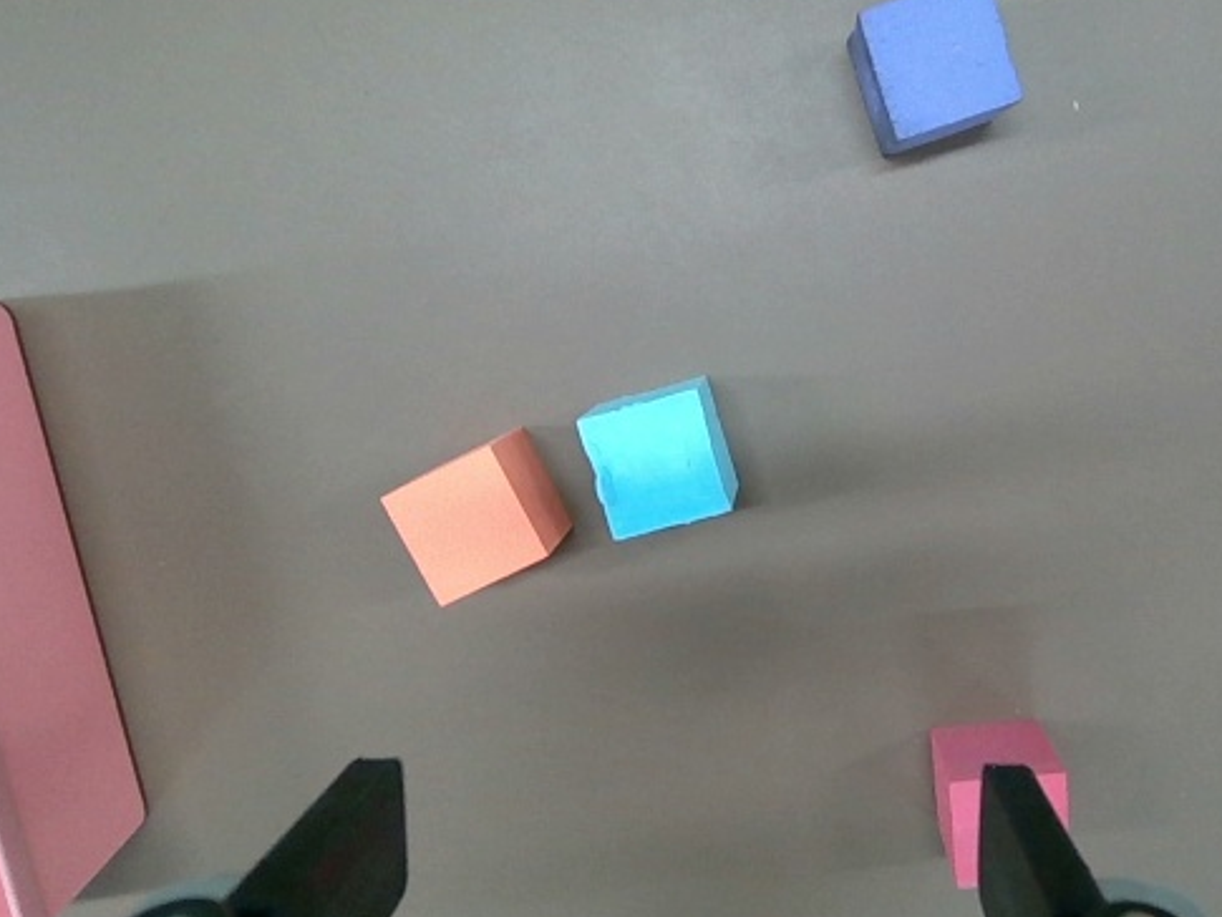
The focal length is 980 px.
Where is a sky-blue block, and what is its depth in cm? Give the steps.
Location: (658, 449)
Edge pixels: (640, 395), (679, 525)
Size in pixels = √((679 - 640)² + (525 - 395)²) = 136 px
Actual size ≈ 6.3 cm
Depth = focal length · actual size / size in pixels = 980 · 6.3 / 136 = 45.4 cm
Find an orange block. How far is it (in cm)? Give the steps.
Location: (485, 517)
Edge pixels: (412, 552), (549, 484)
Size in pixels = √((549 - 412)² + (552 - 484)²) = 153 px
Actual size ≈ 7.4 cm
Depth = focal length · actual size / size in pixels = 980 · 7.4 / 153 = 47.4 cm
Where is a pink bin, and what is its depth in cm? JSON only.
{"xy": [41, 789], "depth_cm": 46.4}
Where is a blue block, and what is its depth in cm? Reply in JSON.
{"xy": [933, 64], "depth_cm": 42.5}
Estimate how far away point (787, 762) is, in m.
0.541
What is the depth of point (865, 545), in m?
0.521
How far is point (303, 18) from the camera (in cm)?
48.3
